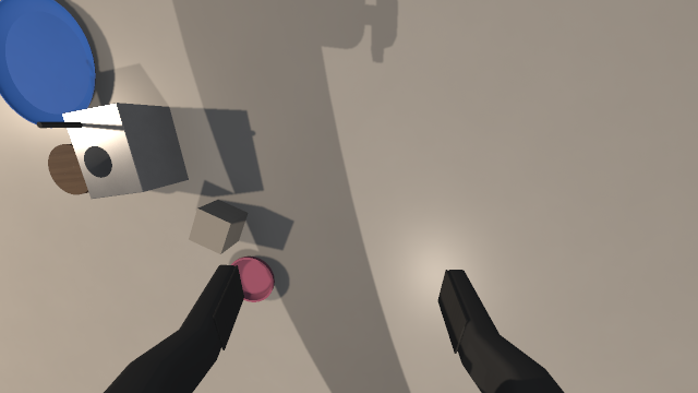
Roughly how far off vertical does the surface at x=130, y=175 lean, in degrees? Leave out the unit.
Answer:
90
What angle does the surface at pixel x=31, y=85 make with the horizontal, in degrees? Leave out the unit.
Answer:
0
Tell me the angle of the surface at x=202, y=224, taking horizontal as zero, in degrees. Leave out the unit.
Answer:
0
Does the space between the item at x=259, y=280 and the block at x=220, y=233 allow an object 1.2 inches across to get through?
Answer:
no
